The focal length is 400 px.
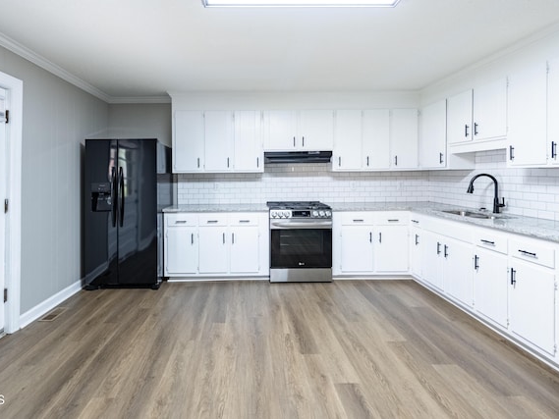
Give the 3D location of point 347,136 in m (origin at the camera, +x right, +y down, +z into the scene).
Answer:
(0.91, -0.98, 5.33)

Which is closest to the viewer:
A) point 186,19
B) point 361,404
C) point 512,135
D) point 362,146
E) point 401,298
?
point 361,404

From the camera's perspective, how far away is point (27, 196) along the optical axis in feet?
12.0

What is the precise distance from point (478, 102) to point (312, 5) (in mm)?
2278

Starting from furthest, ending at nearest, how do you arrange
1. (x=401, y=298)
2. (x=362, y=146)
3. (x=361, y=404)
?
(x=362, y=146), (x=401, y=298), (x=361, y=404)

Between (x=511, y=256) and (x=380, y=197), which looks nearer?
(x=511, y=256)

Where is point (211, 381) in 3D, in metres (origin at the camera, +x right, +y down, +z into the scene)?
(-0.43, 1.08, 2.51)

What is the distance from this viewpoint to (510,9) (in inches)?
107

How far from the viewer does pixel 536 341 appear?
2750mm

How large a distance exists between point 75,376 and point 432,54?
3.96 metres

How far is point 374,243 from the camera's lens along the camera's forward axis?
5040 millimetres

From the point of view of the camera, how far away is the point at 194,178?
18.5ft

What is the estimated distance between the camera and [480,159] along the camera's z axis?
14.7 feet

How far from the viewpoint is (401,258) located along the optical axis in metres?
5.04

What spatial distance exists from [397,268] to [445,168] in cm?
138

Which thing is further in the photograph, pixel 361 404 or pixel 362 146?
pixel 362 146

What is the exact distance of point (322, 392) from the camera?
235 centimetres

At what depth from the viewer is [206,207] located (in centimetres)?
519

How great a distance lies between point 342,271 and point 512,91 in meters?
2.73

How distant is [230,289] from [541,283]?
10.3 ft

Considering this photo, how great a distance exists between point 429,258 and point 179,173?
3.38 metres

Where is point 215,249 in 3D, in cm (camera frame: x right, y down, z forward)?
(-80, 51, 501)

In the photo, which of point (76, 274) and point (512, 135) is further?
point (76, 274)
